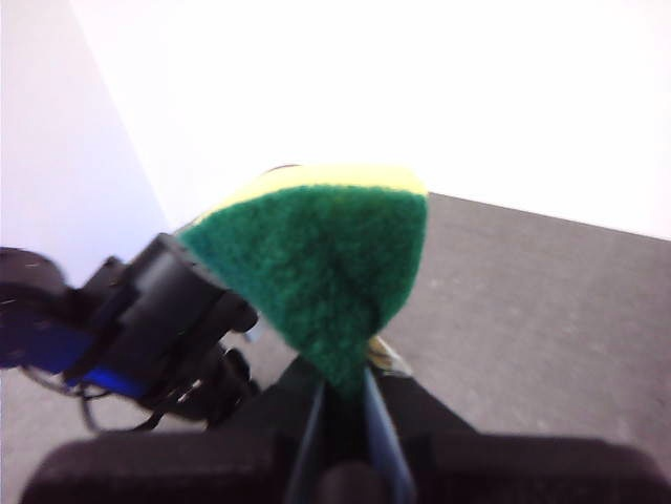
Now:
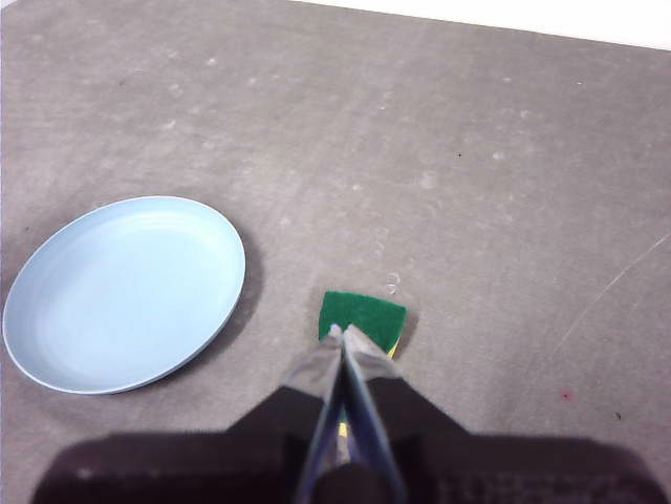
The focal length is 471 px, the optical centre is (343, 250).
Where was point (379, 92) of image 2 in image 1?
[564, 312]
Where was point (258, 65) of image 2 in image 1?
[440, 267]
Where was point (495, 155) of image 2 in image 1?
out of view
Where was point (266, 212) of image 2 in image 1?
hidden
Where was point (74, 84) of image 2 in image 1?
hidden
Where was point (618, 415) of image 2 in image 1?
out of view
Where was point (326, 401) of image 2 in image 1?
on the gripper
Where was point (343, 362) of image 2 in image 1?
on the gripper
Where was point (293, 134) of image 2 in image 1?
[474, 349]
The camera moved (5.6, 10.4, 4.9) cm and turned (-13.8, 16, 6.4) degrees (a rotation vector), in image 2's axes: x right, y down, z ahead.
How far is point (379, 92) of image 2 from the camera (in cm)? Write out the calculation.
In image 1: (564, 312)
Lens distortion: small
Without the rotation = (564, 312) rotated by (13.8, -16, -6.4) degrees = (418, 181)
Parallax in y = 181 - 92 = 89 px
Pixels from centre = 181 - 250 = -69 px
Depth = (focal length * move down - pixels from centre * move ahead) / parallax = (471 * 10.4 - (-69) * 4.9) / 89 = (4898.4 - (-338.1)) / 89 = 5236.5 / 89 = 58.8 cm
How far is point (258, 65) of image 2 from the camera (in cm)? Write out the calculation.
In image 1: (440, 267)
Lens distortion: small
Without the rotation = (440, 267) rotated by (13.8, -16, -6.4) degrees = (302, 149)
Parallax in y = 149 - 65 = 84 px
Pixels from centre = 149 - 250 = -101 px
Depth = (focal length * move down - pixels from centre * move ahead) / parallax = (471 * 10.4 - (-101) * 4.9) / 84 = (4898.4 - (-494.9)) / 84 = 5393.3 / 84 = 64.2 cm
